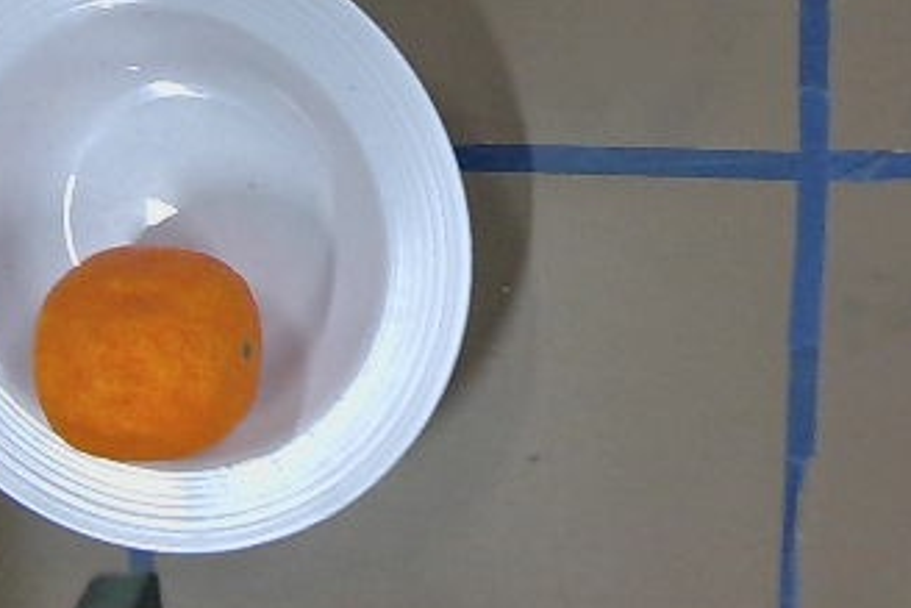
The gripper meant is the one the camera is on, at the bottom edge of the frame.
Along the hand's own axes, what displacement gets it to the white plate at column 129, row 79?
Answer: Left by 129 millimetres, then up by 48 millimetres, then forward by 306 millimetres
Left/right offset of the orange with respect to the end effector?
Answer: Left by 111 millimetres
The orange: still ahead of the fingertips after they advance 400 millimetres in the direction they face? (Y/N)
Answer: N
